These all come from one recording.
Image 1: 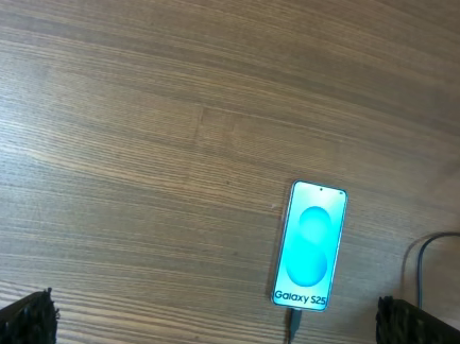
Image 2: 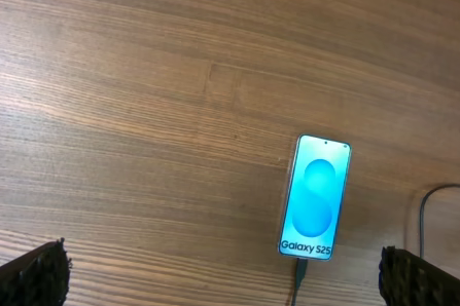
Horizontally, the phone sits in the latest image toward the right.
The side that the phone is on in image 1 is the right.
